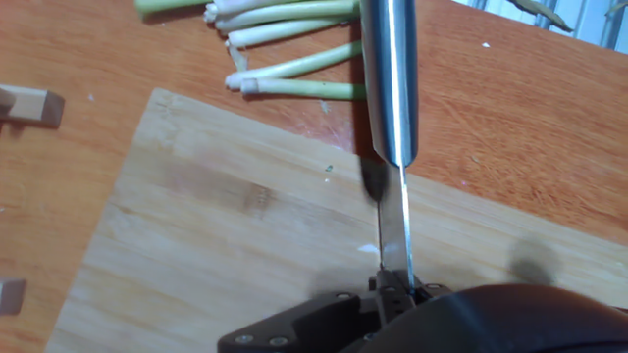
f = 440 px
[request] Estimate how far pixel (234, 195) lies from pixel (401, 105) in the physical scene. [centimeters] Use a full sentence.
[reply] The distance separating pixel (401, 105) and pixel (234, 195) is roughly 12.4 centimeters.
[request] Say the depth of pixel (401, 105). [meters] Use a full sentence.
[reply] From where the picture was taken, pixel (401, 105) is about 0.182 meters away.
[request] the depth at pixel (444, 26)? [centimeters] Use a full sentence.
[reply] Looking through the camera, pixel (444, 26) is about 29.5 centimeters away.
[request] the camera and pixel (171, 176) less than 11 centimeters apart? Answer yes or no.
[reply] No
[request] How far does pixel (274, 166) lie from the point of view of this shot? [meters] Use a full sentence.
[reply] In this image, the depth of pixel (274, 166) is roughly 0.268 meters.
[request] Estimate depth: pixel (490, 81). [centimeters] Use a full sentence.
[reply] In this image, the depth of pixel (490, 81) is roughly 29.0 centimeters.
